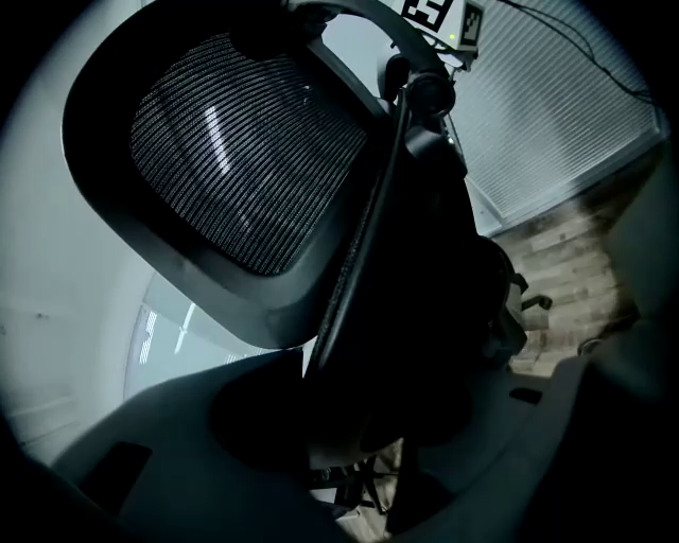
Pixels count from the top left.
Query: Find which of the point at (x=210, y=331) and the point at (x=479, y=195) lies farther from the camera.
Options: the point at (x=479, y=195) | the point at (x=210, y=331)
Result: the point at (x=210, y=331)
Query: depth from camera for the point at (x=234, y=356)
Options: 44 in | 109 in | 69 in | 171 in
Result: 44 in
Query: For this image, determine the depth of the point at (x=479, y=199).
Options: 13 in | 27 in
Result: 27 in
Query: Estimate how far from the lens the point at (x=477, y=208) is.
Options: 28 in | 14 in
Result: 28 in
